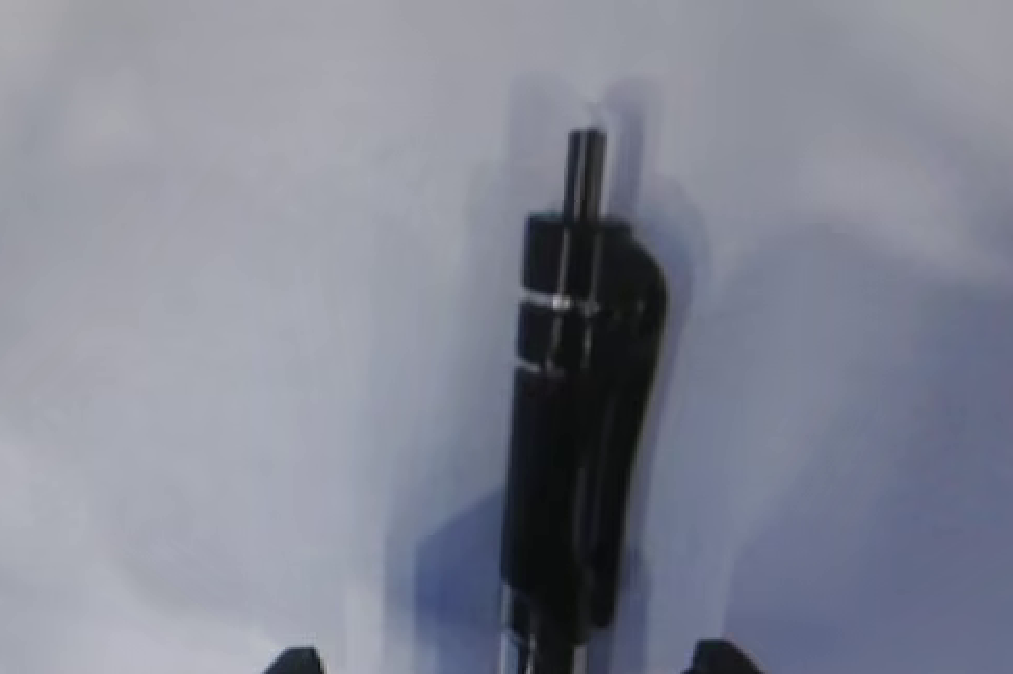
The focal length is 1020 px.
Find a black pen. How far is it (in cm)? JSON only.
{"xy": [595, 292], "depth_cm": 10.7}
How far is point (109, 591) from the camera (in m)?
0.140
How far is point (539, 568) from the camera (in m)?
0.117
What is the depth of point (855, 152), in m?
0.107
